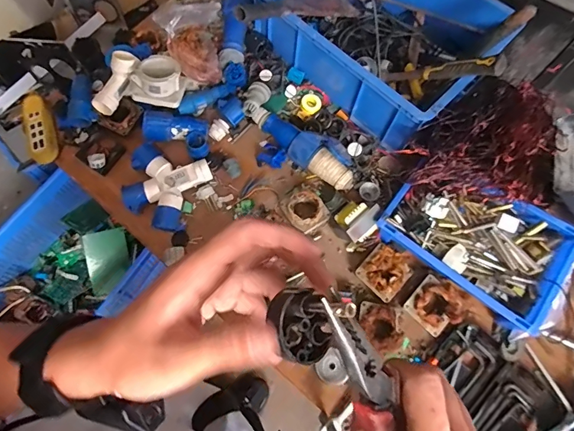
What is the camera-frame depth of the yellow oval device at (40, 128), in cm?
94.4
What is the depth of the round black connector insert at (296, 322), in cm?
20.9
